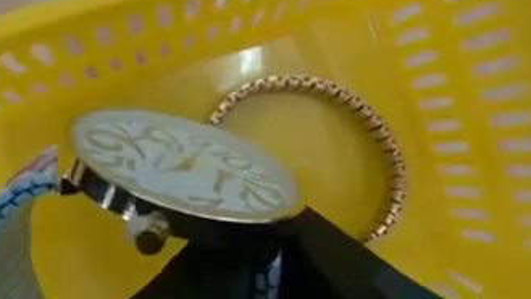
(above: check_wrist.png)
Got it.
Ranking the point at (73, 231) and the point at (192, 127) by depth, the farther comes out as the point at (73, 231).
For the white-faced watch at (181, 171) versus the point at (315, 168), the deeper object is the point at (315, 168).
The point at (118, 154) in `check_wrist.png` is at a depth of 8.7 cm.
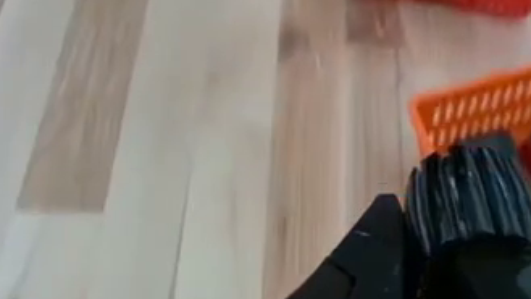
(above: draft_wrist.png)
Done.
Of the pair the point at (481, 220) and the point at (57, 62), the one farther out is the point at (57, 62).
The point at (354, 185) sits 29.9 cm from the camera.
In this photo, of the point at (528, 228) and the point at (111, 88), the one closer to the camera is the point at (528, 228).
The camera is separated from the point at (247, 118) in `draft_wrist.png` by 32.1 cm.
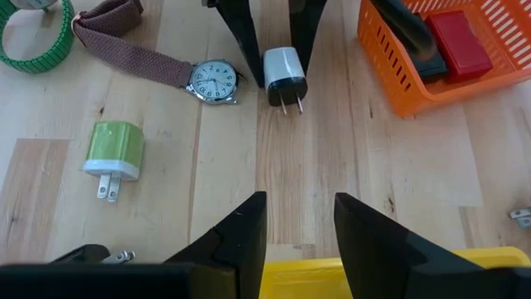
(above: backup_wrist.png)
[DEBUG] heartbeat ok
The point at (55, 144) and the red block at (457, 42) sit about 33.1 cm from each other.
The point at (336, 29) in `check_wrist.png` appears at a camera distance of 16.9 cm.
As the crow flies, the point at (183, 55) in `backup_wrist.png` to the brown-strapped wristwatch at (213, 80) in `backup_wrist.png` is 4.0 cm.
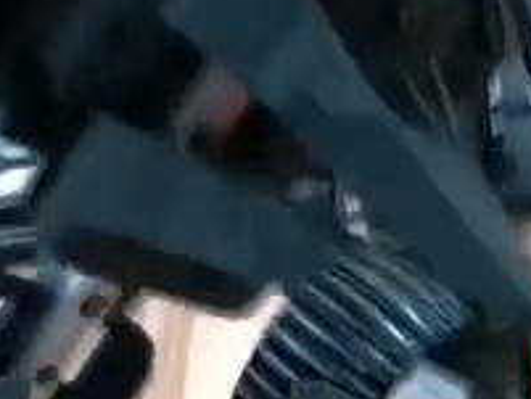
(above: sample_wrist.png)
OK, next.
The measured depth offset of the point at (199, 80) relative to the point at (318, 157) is 3.0 cm.
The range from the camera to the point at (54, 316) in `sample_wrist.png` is 17.8 cm.
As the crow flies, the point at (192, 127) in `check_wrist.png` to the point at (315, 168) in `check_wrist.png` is 6.8 cm.
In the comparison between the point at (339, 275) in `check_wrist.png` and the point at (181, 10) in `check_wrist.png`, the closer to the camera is the point at (339, 275) in `check_wrist.png`.
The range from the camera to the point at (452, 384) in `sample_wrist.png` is 12.1 cm.
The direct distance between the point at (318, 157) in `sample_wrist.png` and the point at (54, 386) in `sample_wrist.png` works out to 8.8 cm.
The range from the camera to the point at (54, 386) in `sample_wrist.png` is 18.6 cm.
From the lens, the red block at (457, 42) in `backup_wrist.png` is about 24.6 cm away.
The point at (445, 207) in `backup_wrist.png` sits 22.1 cm from the camera.
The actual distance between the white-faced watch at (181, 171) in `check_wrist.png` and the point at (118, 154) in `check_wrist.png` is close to 1.1 cm.
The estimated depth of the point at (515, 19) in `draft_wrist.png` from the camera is 33.6 cm.
